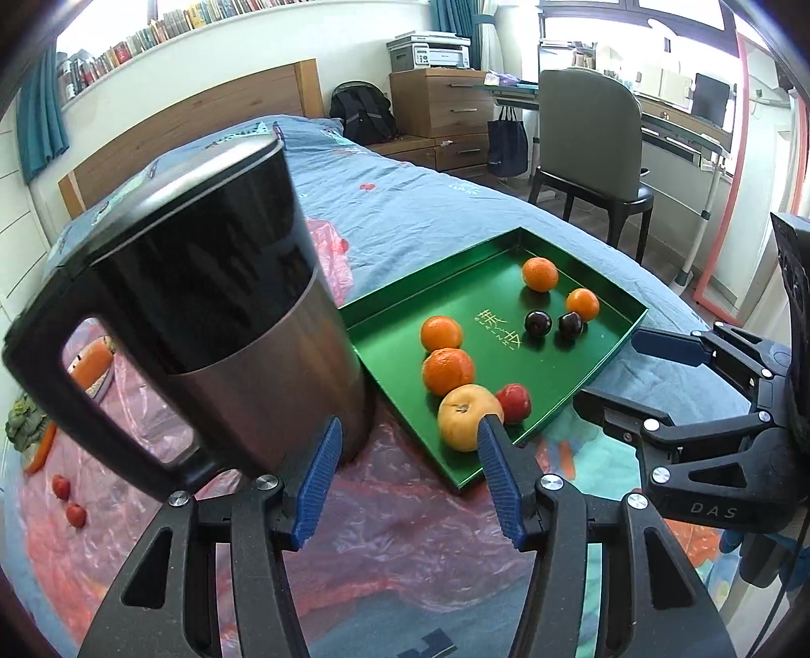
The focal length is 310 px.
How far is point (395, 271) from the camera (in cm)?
40.8
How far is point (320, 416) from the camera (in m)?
0.201
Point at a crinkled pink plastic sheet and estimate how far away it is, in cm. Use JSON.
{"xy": [392, 528], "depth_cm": 19.7}
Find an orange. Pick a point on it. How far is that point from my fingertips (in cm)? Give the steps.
Where the fingertips would meet: at (405, 423), depth ~ 13.1 cm
Orange: at (448, 368), depth ~ 25.2 cm
Ahead = object depth - fingertip depth = 25.2 - 13.1 = 12.1 cm
Right of the fingertips ~ 3.5 cm
Down from the fingertips ~ -1.3 cm
Total distance = sqrt(ahead**2 + right**2 + down**2) = sqrt(12.1**2 + 3.5**2 + (-1.3)**2) = 12.7 cm
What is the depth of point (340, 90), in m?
1.277
